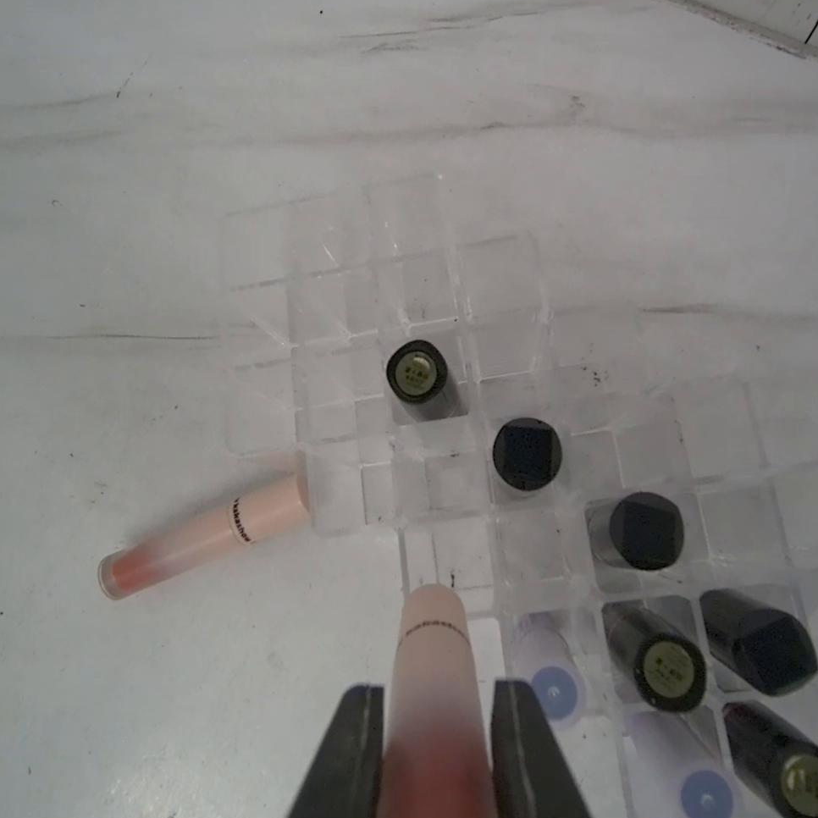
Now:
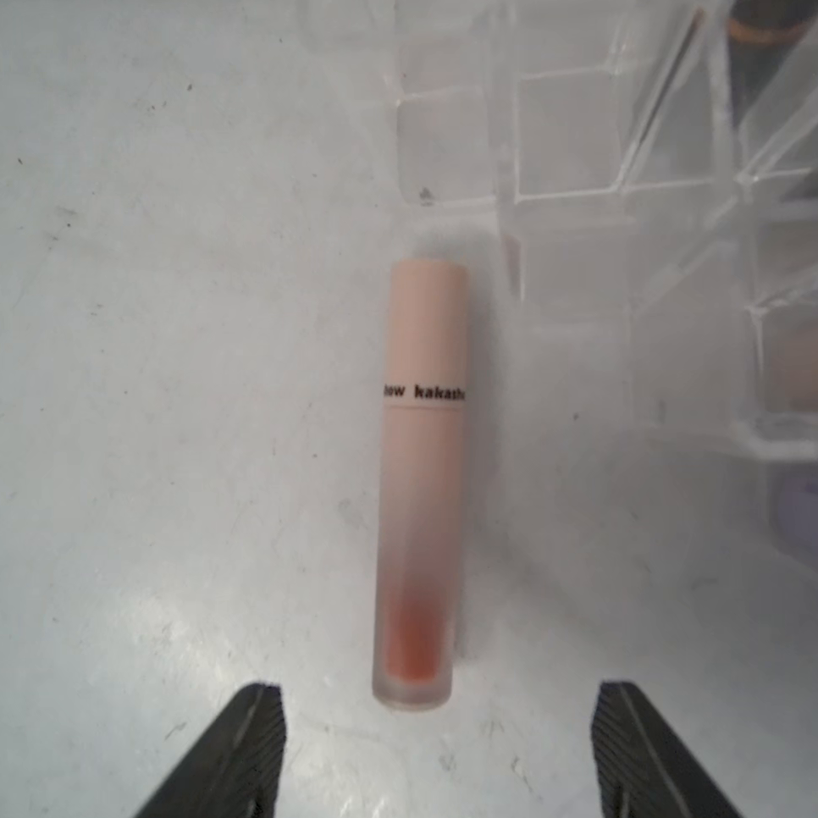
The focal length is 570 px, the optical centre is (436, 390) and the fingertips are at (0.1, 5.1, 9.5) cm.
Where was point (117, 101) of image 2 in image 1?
[132, 416]
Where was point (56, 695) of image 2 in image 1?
[89, 805]
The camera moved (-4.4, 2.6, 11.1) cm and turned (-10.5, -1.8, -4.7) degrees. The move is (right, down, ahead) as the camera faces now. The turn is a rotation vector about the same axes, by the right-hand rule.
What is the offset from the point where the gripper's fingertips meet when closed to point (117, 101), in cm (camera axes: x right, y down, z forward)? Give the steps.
Same point in image 1: (132, 416)
Lens distortion: small, but non-square pixels can throw off triangulation
Estimated depth ~ 15.8 cm
Right of the camera ~ -8.8 cm
Down from the camera ~ -7.5 cm
From the fingertips = (right, down, depth) - fingertips = (-8.8, -7.5, 15.8) - (0.1, 5.1, 9.5) = (-8.9, -12.6, 6.3) cm
Is that point where the fingertips would close? no
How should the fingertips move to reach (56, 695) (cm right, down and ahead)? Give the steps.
Same point in image 1: (89, 805)
Lens distortion: small
Without the rotation = (89, 805) rotated by (10.5, 1.8, 4.7) degrees = (121, 633)
Parallax in x = 121 - 56 = 65 px
Pixels from centre = 121 - 436 = -315 px
Depth = (focal length * move right - pixels from centre * move ahead) / parallax = (570 * (-4.4) - (-315) * 11.1) / 65 = (-2508 - (-3496.5)) / 65 = 988.5 / 65 = 15.2 cm
Right of the camera ~ -10.1 cm
Down from the camera ~ 7.6 cm
From the fingertips = (right, down, depth) - fingertips = (-10.1, 7.6, 15.2) - (0.1, 5.1, 9.5) = (-10.2, 2.5, 5.7) cm
Is that point where the fingertips would close? no
